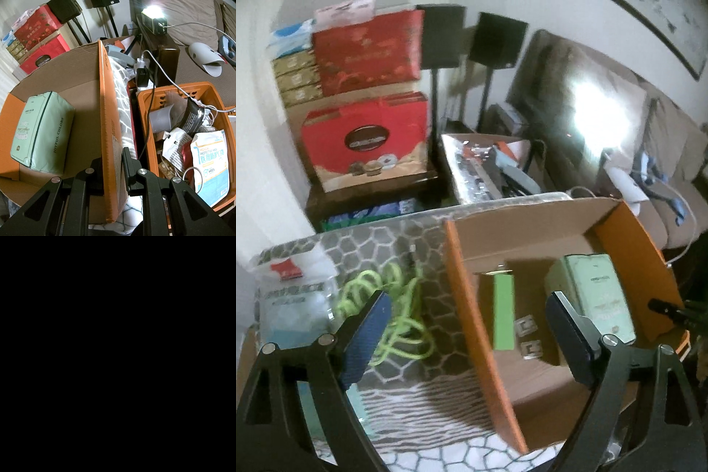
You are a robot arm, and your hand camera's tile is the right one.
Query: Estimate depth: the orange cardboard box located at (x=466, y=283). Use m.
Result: Approximately 0.192 metres
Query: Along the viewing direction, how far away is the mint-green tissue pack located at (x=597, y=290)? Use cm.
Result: Approximately 22.4 centimetres
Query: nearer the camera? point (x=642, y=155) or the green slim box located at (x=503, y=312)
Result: The green slim box located at (x=503, y=312)
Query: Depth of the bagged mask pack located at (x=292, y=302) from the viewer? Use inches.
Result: Approximately 8.3 inches
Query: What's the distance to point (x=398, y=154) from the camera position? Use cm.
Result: Approximately 57.6 centimetres
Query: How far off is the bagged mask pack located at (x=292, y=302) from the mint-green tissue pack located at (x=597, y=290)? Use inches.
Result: Approximately 14.8 inches
